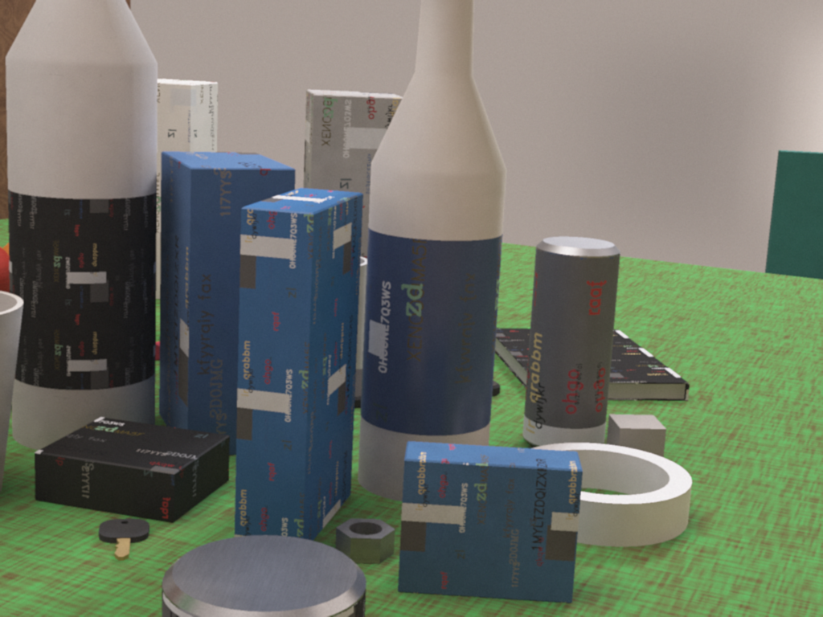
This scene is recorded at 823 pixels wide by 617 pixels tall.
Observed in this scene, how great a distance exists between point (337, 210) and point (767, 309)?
77.4 centimetres

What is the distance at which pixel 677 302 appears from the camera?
1.315 metres

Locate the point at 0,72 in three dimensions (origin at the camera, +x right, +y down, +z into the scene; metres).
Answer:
(-0.514, -0.295, 1.590)

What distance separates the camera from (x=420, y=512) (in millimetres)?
591

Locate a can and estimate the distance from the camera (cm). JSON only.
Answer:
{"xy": [571, 341], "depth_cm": 79.1}

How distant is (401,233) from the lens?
689 millimetres

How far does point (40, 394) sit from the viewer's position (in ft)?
2.505

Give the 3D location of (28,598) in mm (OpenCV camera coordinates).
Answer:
(-173, 131, 575)

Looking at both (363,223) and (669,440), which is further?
(363,223)

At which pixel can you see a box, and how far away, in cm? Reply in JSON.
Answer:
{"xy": [296, 361], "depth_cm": 61.8}

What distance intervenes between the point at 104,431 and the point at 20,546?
107 millimetres

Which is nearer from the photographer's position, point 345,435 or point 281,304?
point 281,304

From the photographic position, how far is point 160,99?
116.5 cm

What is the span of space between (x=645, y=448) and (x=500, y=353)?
0.286m

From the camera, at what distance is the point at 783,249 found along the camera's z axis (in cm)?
198.8

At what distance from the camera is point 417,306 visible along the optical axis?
693 millimetres

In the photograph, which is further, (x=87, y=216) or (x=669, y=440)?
(x=669, y=440)

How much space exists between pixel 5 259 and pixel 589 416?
22.13 inches

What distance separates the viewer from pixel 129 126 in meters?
0.743
